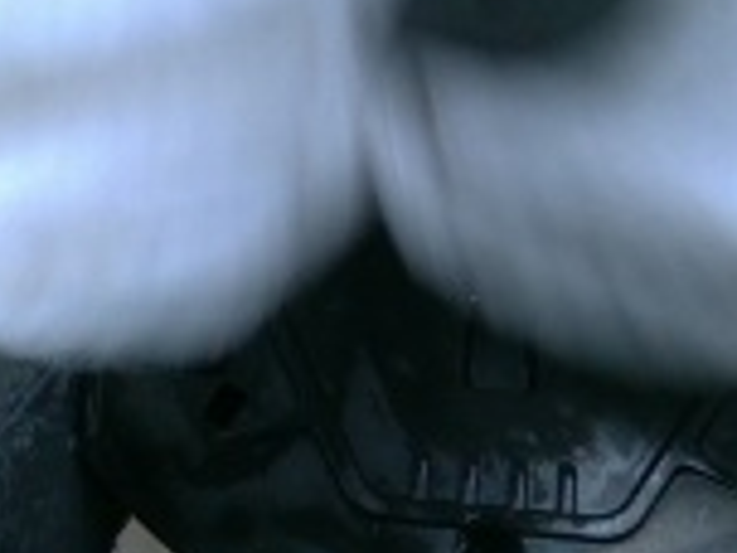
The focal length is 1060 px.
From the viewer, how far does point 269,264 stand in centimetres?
7.9

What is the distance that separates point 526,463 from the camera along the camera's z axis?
0.076 metres

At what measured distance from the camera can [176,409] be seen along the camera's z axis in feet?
0.274

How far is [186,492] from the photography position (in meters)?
0.082

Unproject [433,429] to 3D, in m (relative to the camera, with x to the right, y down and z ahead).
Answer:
(0.005, 0.011, 0.077)

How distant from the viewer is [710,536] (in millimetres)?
76

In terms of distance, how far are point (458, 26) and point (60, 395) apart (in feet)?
0.136

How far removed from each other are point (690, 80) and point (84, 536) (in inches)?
2.34

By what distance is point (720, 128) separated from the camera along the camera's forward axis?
2.87 inches

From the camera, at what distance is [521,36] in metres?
0.073

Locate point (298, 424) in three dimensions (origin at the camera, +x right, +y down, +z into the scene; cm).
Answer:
(-0.5, 1.1, 7.9)

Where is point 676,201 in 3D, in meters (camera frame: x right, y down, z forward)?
(0.021, -0.005, 0.071)

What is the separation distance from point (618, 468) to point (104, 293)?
0.041 m

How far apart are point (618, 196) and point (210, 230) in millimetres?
30

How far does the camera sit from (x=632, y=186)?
7.2cm

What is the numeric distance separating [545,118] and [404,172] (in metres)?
0.010

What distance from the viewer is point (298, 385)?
0.262 feet
